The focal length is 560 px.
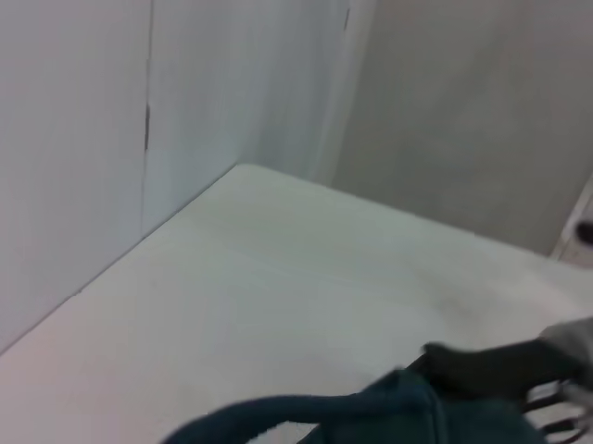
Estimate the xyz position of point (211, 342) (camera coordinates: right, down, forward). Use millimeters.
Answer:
(-67, 100, 480)

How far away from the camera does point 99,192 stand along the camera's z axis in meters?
0.475

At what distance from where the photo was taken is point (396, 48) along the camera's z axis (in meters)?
1.374

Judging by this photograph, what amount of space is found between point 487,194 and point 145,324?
46.70 inches

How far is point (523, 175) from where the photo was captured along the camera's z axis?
1.432 meters

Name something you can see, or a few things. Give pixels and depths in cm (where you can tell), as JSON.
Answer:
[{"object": "table", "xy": [278, 258], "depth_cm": 59.6}, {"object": "handle", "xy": [269, 413]}]

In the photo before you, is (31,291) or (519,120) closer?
(31,291)

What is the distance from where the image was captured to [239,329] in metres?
0.499

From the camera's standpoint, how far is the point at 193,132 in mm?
606

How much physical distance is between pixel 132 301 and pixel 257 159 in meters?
0.389

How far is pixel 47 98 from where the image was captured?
0.375 m

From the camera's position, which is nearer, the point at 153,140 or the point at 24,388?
the point at 24,388

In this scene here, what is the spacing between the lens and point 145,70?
47.9 centimetres

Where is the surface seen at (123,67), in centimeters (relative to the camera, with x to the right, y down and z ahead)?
(-13.1, -12.4, 44.5)

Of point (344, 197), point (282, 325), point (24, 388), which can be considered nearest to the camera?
point (24, 388)

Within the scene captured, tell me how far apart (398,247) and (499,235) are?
38.06 inches

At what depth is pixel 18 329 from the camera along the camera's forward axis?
0.435 meters
